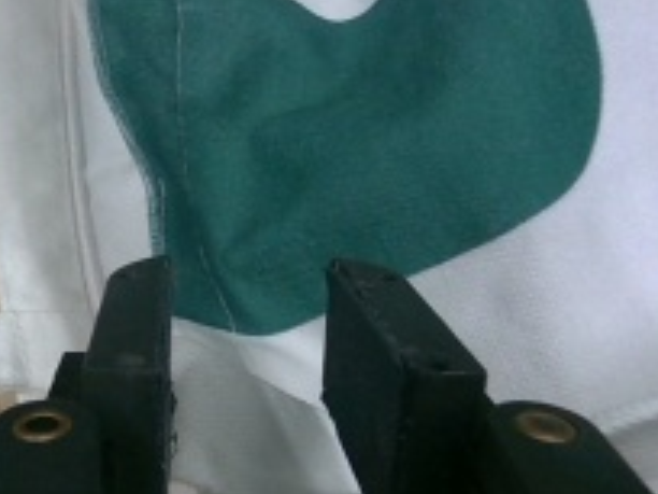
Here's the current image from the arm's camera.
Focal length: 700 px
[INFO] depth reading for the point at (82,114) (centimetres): 21.4
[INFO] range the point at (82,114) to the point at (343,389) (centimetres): 15.8
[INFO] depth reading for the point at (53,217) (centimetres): 19.3
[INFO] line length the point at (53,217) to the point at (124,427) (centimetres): 13.9
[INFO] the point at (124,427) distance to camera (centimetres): 7.0
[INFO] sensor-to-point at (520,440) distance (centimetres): 7.1
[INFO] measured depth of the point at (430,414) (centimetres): 7.5
